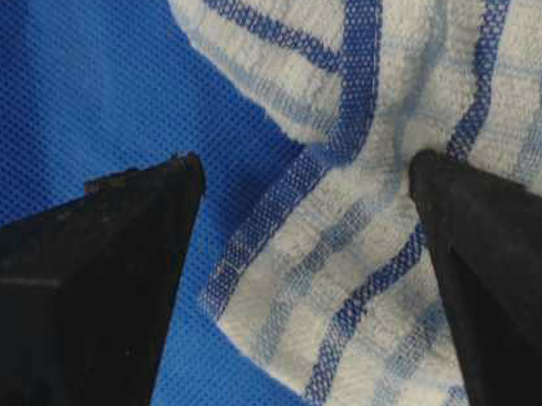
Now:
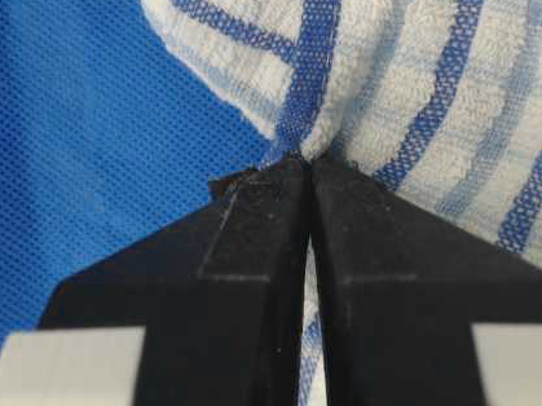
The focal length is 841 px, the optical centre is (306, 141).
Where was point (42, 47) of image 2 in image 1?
[61, 37]
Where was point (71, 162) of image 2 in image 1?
[89, 152]
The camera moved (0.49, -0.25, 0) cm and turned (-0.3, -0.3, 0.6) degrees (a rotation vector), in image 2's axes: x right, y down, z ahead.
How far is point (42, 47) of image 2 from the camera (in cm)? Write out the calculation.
Match in image 1: (61, 37)
Lens distortion: small
With the camera's turn undone = (61, 37) rotated by (0.3, 0.3, -0.6) degrees = (65, 35)
Disparity in x = 65 − 42 = 23 px
Pixels from centre = 65 − 306 = -241 px
Depth = (focal length × move right − pixels from centre × move ahead) ÷ disparity = (841 × 0.49 − (-241) × 0) ÷ 23 = (412.09 − 0) ÷ 23 = 412.09 ÷ 23 = 17.9 cm
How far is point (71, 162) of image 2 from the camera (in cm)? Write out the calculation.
Match in image 1: (89, 152)
Lens distortion: small
With the camera's turn undone = (89, 152) rotated by (0.3, 0.3, -0.6) degrees = (94, 150)
Disparity in x = 94 − 71 = 23 px
Pixels from centre = 94 − 306 = -212 px
Depth = (focal length × move right − pixels from centre × move ahead) ÷ disparity = (841 × 0.49 − (-212) × 0) ÷ 23 = (412.09 − 0) ÷ 23 = 412.09 ÷ 23 = 17.9 cm
